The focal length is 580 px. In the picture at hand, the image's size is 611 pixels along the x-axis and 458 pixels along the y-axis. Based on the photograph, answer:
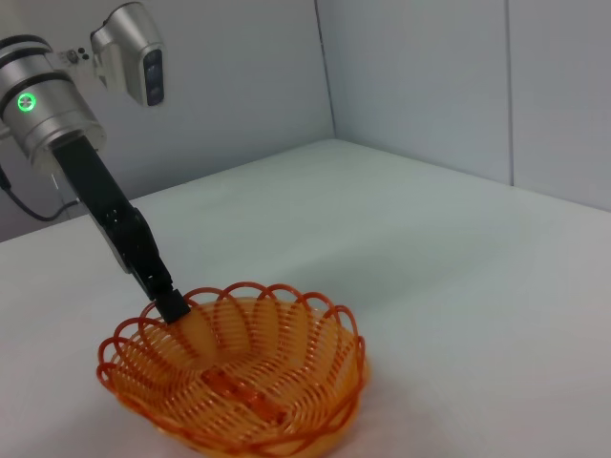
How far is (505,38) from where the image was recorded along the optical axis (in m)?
0.57

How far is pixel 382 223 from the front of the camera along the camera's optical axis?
1.993 feet

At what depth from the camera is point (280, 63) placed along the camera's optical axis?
907 millimetres

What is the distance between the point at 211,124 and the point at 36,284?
36.2cm

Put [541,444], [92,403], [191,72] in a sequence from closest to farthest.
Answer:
[541,444] < [92,403] < [191,72]

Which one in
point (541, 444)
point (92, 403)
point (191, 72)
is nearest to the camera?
point (541, 444)

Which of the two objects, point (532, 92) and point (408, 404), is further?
point (532, 92)

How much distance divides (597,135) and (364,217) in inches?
9.40

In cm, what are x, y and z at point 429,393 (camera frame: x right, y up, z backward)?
(7.3, -10.2, -36.1)

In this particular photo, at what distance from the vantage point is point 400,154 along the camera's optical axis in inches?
31.98

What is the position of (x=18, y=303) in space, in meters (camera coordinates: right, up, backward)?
(-0.305, -0.077, -0.607)

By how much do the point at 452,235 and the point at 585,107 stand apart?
0.527 feet

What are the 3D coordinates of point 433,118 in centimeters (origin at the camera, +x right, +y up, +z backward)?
(15.0, 13.8, -71.5)

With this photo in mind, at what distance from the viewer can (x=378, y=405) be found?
361 mm

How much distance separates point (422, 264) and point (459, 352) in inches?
5.03

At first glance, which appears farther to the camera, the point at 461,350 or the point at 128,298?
the point at 128,298

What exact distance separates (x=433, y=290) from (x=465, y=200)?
0.19m

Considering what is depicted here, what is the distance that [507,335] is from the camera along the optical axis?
39.4 centimetres

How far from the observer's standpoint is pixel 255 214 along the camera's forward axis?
70.9 centimetres

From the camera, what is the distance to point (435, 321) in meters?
0.43

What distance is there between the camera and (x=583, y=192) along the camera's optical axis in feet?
1.81

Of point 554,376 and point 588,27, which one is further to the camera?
point 588,27

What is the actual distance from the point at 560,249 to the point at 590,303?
0.09 m
